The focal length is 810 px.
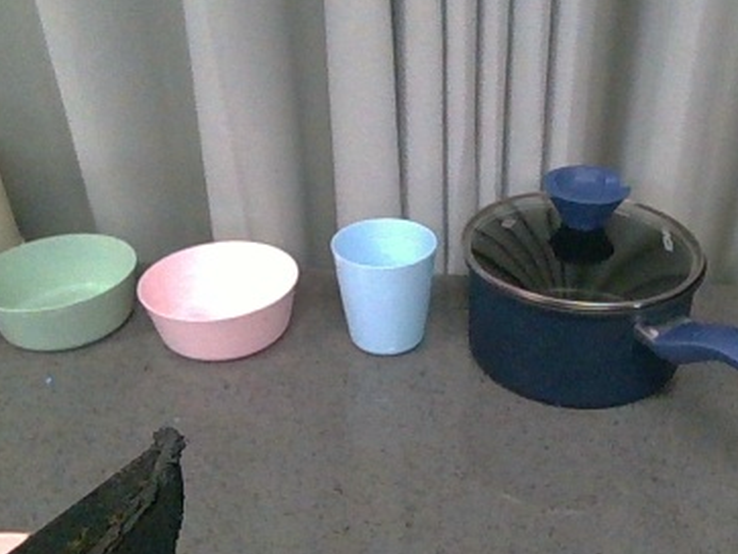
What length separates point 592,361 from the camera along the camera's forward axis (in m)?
0.52

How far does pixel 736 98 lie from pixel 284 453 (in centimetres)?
44.9

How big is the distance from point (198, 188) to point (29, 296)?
16.5 centimetres

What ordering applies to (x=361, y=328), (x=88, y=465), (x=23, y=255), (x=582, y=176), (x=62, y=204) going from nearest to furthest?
(x=88, y=465), (x=582, y=176), (x=361, y=328), (x=23, y=255), (x=62, y=204)

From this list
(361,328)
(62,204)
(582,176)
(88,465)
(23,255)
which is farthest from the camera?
(62,204)

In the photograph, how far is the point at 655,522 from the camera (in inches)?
17.65

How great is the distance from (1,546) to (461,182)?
0.41m

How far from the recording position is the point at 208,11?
0.60 m

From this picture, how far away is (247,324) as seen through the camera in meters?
0.60

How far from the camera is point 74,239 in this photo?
700mm

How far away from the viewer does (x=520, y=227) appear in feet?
1.95

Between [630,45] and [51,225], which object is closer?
[630,45]

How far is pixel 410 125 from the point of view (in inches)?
25.23

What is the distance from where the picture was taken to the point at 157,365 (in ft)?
2.00

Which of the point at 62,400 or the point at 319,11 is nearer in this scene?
the point at 62,400

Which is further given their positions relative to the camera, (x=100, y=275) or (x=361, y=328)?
(x=100, y=275)

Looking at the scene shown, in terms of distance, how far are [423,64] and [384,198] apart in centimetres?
11.7

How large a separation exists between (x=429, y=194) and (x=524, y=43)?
0.14 m

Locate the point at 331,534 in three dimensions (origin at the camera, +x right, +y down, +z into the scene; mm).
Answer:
(-20, 144, 455)

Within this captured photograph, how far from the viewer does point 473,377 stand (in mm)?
581

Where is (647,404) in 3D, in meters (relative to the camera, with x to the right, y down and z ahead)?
(0.192, 0.088, 0.544)

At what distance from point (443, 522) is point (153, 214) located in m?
0.41

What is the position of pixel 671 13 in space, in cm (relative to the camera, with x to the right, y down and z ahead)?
(22.5, -19.7, 58.6)
